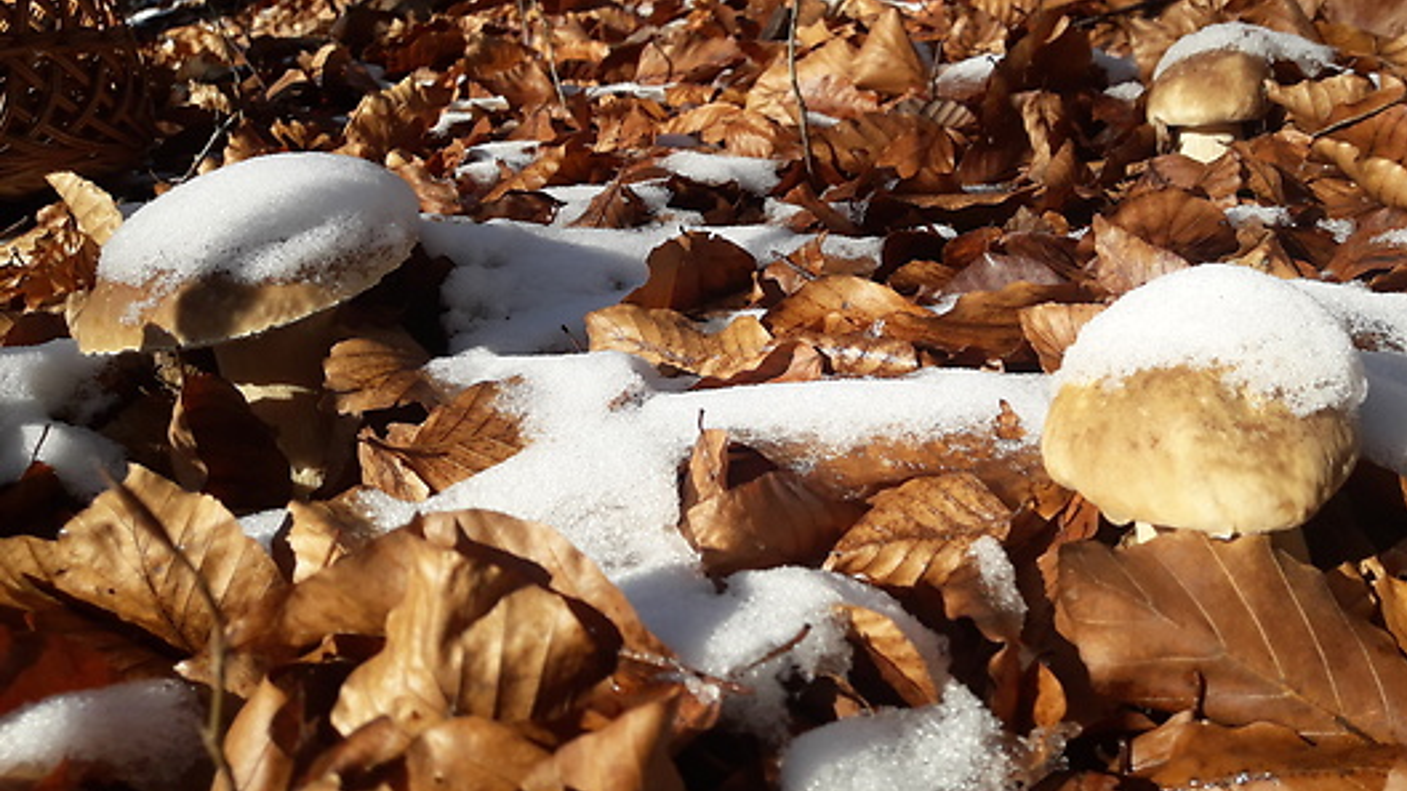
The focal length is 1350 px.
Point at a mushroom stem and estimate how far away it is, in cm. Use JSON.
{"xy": [291, 392], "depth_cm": 35.8}
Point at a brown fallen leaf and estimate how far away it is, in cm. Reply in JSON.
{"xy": [1237, 640], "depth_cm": 24.0}
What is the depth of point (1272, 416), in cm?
24.2
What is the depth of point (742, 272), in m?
0.398
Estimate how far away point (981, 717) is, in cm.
23.6
